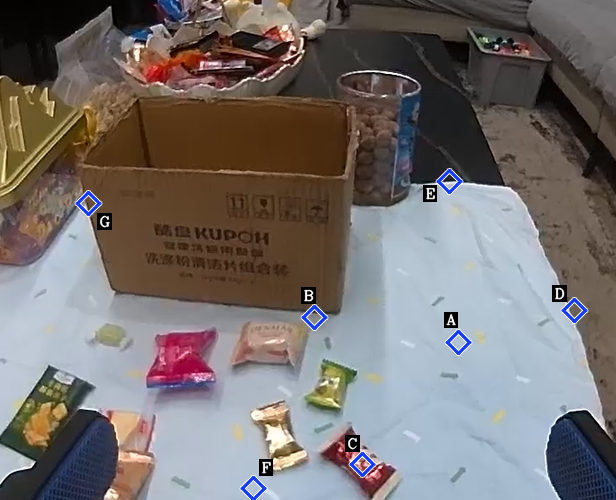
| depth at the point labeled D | 103.0 cm |
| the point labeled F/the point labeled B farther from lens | the point labeled B |
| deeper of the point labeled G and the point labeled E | the point labeled E |
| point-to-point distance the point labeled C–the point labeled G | 31.7 cm |
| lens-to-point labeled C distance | 35.8 cm |
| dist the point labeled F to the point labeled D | 90.7 cm |
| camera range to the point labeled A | 46.6 cm |
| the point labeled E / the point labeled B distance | 30.4 cm |
